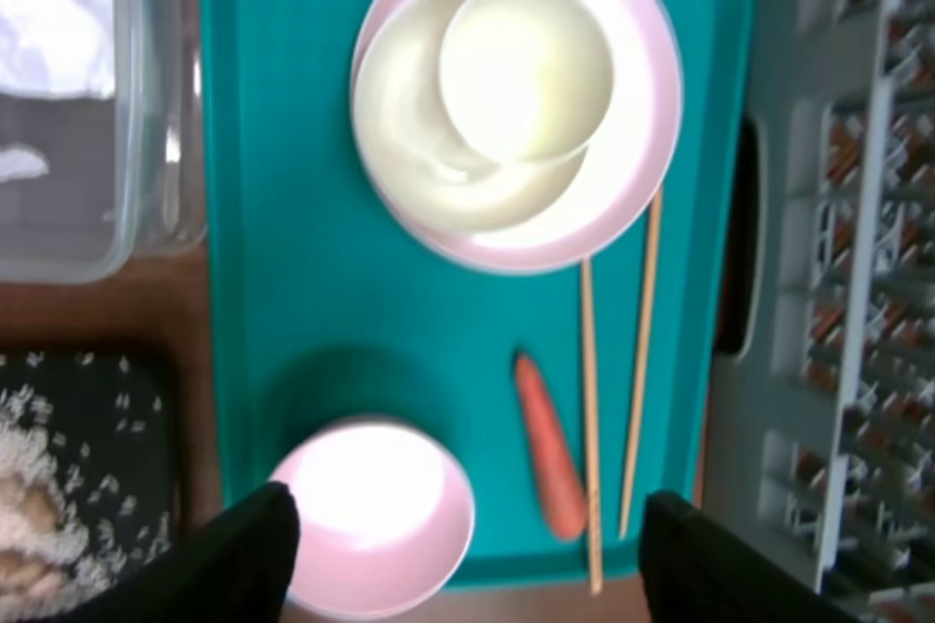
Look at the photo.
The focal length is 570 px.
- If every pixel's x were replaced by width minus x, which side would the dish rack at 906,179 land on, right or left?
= left
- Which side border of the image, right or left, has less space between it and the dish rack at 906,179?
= right
